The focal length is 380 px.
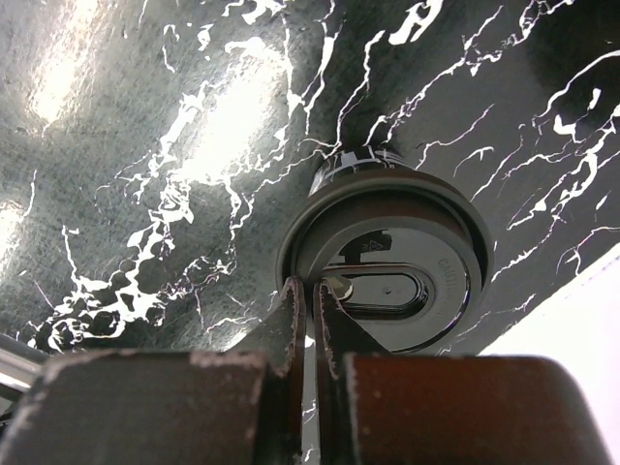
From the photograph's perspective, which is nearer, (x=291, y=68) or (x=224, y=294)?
(x=291, y=68)

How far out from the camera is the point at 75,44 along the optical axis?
0.657 feet

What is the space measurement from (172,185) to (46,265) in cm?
11.7

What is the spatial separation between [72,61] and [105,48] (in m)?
0.02

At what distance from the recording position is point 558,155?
0.757 feet

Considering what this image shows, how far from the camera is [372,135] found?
8.83 inches

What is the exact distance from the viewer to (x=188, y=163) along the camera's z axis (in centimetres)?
23.1

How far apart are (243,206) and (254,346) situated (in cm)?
17.2

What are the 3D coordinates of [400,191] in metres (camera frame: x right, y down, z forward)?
(0.032, -0.016, 0.138)

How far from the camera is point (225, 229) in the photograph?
0.25 m

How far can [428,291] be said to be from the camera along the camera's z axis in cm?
14.6

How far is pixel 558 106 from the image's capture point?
0.713 ft

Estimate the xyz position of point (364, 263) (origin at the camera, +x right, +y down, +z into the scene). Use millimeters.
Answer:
(19, 10, 141)

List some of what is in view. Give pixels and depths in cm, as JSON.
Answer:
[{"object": "takeout coffee", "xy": [387, 247], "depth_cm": 13.7}]

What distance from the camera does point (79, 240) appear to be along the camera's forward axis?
0.26 m

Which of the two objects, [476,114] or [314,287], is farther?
[476,114]

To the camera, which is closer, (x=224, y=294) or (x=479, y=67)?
(x=479, y=67)

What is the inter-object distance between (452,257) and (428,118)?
0.11m
